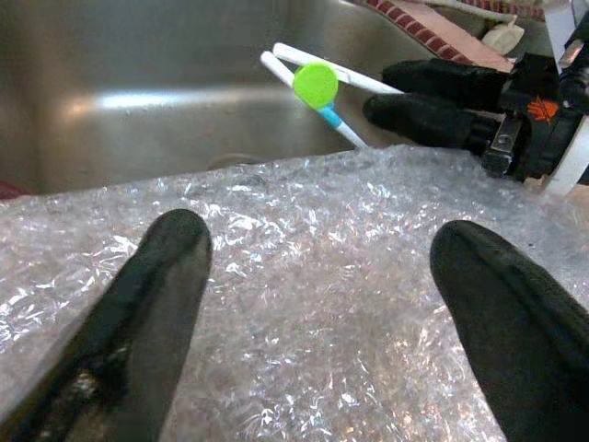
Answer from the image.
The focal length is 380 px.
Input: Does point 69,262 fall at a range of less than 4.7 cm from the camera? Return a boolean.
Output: false
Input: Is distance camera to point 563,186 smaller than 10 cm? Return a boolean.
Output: false
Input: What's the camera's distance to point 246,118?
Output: The distance between the lens and point 246,118 is 48.8 cm.
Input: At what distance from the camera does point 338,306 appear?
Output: Point 338,306 appears at a camera distance of 12.3 cm.
